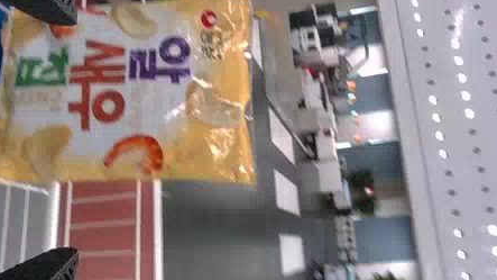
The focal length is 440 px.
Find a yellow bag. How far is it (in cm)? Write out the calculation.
Position in the image: (137, 91)
Opposite edges: (1, 89), (250, 89)
Size in pixels = 250 - 1 = 249 px
Actual size: about 22.0 cm
Distance from the camera = focal length * actual size / size in pixels = 440 * 22.0 / 249 = 38.9 cm
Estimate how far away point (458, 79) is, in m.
0.374
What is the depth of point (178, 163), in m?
0.370
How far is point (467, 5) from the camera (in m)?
0.390
